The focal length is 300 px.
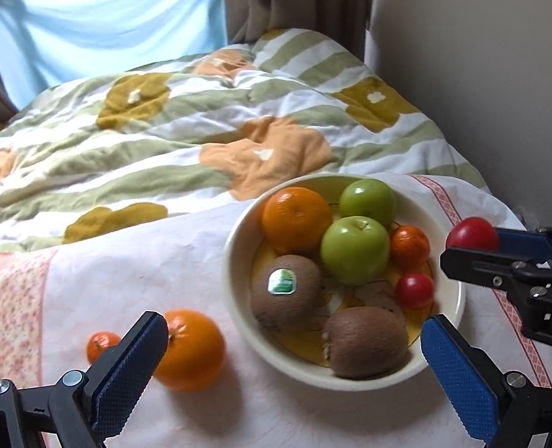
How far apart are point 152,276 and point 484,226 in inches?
10.43

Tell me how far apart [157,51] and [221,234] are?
1.25 meters

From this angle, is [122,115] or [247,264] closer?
[247,264]

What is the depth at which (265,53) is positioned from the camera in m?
0.94

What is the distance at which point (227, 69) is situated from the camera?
0.89m

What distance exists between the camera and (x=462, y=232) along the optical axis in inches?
5.64

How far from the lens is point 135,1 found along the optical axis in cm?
92.0

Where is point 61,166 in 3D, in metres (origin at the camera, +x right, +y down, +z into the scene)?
(-0.551, -0.148, 0.609)

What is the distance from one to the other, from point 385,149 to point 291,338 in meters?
0.53

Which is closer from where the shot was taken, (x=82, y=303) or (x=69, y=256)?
(x=82, y=303)

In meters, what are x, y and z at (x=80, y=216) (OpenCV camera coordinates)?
(-0.431, -0.017, 0.555)

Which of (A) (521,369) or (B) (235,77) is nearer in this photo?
(A) (521,369)

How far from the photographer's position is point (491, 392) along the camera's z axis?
53 mm

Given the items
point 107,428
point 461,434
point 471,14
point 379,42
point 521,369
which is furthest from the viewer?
point 379,42

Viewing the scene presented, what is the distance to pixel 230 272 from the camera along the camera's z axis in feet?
0.73

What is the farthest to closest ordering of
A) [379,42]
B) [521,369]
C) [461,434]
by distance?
[379,42], [521,369], [461,434]

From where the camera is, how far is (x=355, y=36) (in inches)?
43.08

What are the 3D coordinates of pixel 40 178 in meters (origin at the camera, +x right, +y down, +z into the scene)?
(-0.614, -0.120, 0.591)

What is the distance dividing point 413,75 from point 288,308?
42.54 inches

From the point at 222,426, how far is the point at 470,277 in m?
0.19

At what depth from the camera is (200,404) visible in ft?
0.62

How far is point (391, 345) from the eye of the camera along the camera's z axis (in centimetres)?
17.5

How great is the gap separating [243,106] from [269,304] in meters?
0.62
